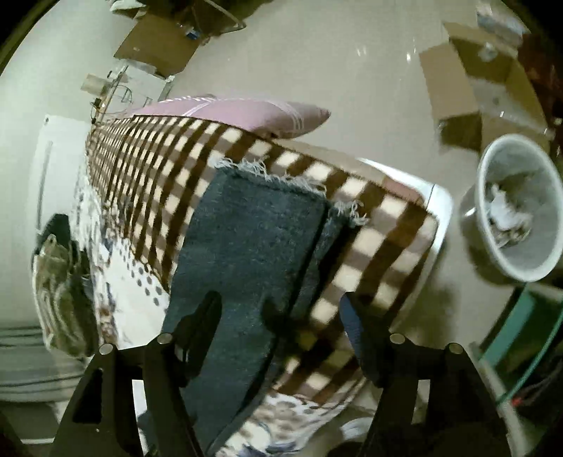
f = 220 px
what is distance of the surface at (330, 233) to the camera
Looks like 15cm.
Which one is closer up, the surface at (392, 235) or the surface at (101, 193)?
It looks like the surface at (392, 235) is nearer.
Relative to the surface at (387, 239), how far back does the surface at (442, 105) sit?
About 25cm further away.
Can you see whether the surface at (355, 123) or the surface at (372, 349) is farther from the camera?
The surface at (355, 123) is the farther one.
